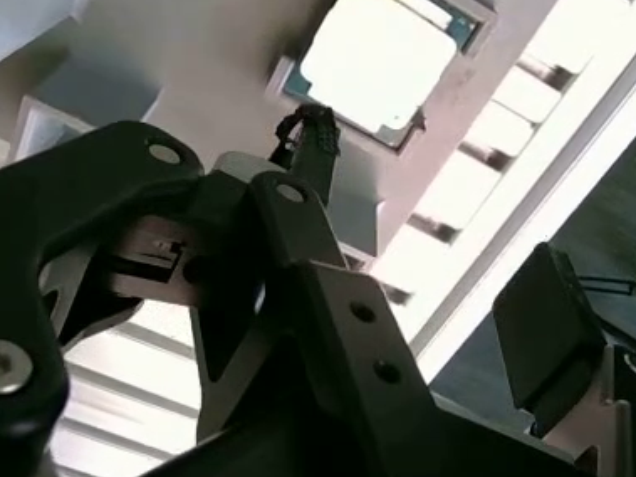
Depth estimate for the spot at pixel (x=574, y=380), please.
That's 12.3 centimeters.
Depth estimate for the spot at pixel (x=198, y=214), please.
That's 11.0 centimeters.
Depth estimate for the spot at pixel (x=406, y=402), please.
That's 7.9 centimeters.
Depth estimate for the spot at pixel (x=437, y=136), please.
That's 25.5 centimeters.
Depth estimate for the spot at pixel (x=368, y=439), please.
That's 7.2 centimeters.
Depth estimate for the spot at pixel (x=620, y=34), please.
That's 23.4 centimeters.
